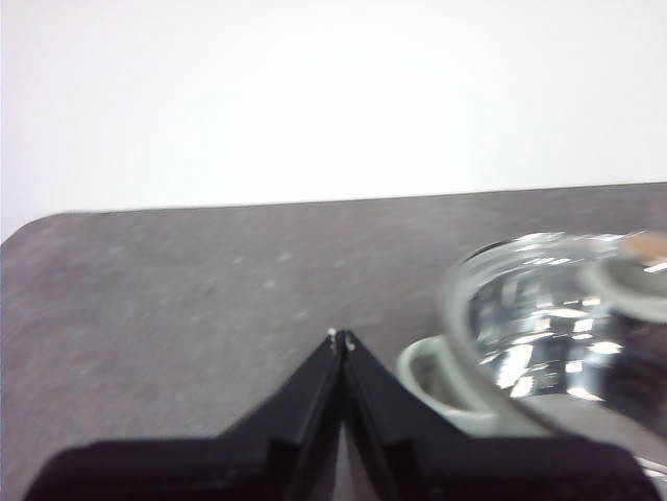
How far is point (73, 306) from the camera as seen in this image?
22.63 inches

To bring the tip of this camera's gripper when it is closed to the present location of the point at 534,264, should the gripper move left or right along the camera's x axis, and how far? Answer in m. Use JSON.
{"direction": "right", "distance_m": 0.160}

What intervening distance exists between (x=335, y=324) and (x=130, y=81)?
19.87 inches

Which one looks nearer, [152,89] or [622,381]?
[622,381]

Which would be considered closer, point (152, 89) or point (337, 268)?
point (337, 268)

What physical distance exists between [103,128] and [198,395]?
0.517 metres

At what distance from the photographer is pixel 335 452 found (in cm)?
11.5

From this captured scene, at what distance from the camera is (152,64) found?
2.362 ft

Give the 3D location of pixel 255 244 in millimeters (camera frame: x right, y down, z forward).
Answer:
(-127, -9, 702)

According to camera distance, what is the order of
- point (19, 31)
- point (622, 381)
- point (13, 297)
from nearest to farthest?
point (622, 381) → point (13, 297) → point (19, 31)

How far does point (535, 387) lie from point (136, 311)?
1.452 feet

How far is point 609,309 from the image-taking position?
0.290 metres

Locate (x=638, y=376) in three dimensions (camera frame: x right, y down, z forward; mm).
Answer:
(251, 106, 402)

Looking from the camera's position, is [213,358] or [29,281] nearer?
[213,358]

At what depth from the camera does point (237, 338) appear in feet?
1.691

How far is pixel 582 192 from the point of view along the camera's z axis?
850mm

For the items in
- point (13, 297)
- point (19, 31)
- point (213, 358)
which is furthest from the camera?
point (19, 31)

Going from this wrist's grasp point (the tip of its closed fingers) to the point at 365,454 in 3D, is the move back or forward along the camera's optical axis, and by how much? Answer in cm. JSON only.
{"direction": "back", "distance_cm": 4.3}

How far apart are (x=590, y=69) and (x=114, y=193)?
2.723ft

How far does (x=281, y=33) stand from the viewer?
0.719 m

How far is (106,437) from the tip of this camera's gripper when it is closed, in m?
0.361

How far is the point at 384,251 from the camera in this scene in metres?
0.676

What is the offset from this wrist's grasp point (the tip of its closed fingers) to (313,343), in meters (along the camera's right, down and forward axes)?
(-0.030, 0.072, 0.373)

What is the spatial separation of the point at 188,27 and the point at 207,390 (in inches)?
21.02

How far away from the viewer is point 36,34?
2.239 feet

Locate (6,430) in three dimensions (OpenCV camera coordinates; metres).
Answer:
(-0.292, 0.157, 0.412)

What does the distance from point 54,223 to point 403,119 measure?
605mm
